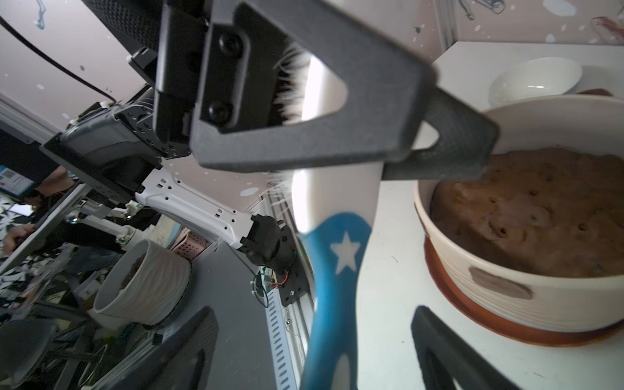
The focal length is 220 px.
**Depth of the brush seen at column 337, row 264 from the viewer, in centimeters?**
About 7.1 cm from the camera.

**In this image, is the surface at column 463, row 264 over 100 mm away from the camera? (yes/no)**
Yes.

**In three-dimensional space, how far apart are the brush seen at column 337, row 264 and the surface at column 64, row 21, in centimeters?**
Somewhere around 72.7 cm.

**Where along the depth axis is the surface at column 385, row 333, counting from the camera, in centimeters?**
I'd say 35.0 cm.

